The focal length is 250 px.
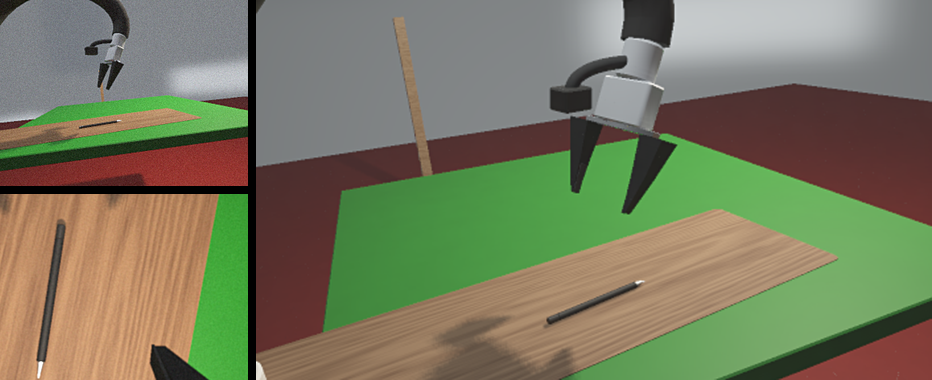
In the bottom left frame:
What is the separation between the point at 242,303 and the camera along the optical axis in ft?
0.83

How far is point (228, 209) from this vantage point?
0.26m

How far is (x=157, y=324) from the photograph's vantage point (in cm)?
23.3

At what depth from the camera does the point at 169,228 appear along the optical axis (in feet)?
0.79

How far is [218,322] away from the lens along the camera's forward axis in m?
0.25

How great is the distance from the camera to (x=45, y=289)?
21.1cm

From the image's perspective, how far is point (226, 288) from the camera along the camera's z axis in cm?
25.1

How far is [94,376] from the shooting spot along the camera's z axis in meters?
0.22

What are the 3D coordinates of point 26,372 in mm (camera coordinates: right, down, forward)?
(-86, 75, 205)

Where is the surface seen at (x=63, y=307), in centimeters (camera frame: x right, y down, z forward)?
(-5.5, 1.9, 21.4)

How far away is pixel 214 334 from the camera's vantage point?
0.809 ft
